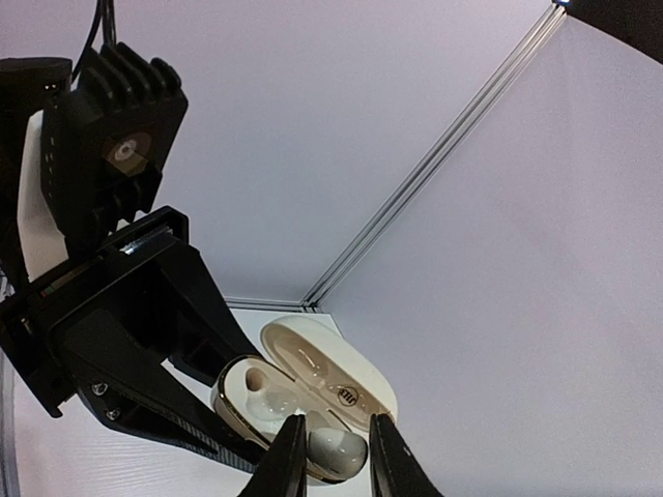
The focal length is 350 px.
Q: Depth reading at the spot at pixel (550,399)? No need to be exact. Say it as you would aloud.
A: Four hundred ninety-nine millimetres.
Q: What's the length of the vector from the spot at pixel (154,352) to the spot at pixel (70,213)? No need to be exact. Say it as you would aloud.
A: Eighty-four millimetres.
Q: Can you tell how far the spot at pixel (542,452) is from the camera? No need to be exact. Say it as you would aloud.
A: Four hundred eighty-three millimetres.
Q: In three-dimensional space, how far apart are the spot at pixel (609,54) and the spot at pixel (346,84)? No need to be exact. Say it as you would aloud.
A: Five hundred forty-three millimetres.
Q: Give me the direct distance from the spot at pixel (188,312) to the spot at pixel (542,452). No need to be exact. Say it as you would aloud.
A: Six hundred fifty-eight millimetres.
